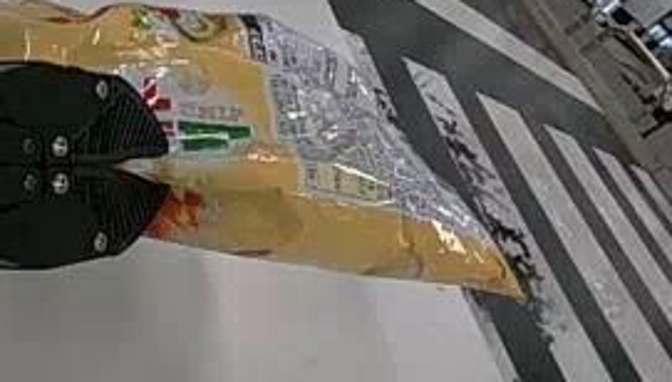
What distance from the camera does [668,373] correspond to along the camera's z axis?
111.56 inches

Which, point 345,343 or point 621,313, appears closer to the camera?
point 345,343

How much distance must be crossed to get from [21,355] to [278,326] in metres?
0.153

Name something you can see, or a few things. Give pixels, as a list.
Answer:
- bag [236, 137]

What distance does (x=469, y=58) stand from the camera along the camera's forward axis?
149.62 inches

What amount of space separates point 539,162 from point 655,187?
2881mm

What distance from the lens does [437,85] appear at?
305.8cm

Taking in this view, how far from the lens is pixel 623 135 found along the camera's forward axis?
5804mm

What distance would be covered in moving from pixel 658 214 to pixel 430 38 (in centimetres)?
294.1

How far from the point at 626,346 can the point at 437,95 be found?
5.176 ft

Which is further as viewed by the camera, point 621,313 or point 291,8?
point 621,313

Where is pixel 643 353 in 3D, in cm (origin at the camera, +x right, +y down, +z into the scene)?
(155.2, 81.8, 274.9)

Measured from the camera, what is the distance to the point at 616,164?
493.3 centimetres

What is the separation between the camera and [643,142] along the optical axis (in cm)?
577.2

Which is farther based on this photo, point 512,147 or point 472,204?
point 512,147

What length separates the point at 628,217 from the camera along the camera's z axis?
161.30 inches

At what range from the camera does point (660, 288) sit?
356.4 cm

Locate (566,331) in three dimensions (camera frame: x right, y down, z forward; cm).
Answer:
(99.3, 60.2, 234.8)
